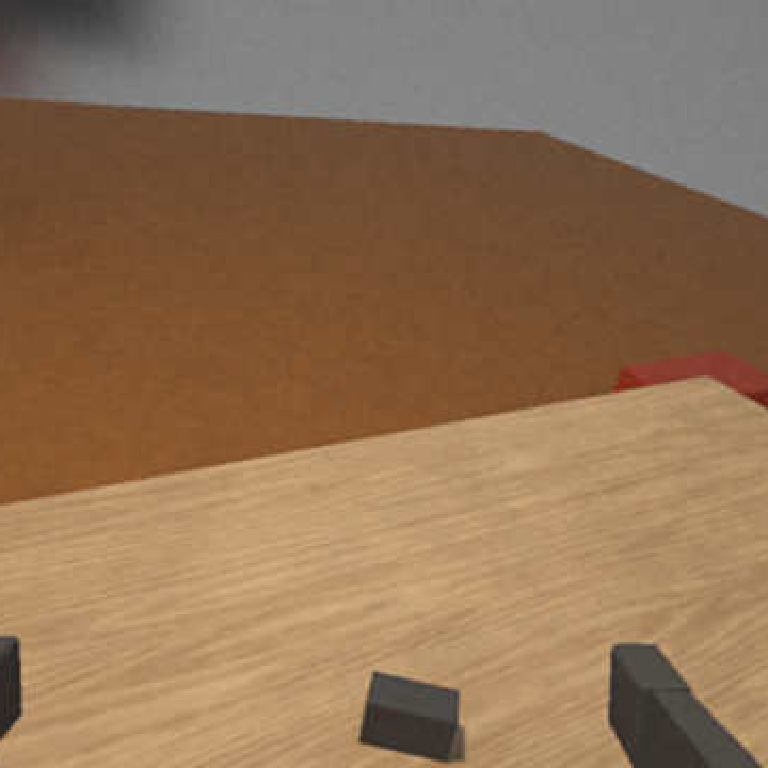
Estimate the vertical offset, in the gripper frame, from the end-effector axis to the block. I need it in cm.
down by 10.2 centimetres

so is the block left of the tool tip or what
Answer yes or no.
no

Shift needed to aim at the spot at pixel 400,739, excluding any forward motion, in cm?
right by 2.2 centimetres and down by 11.4 centimetres

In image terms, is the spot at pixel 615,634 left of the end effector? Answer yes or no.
no

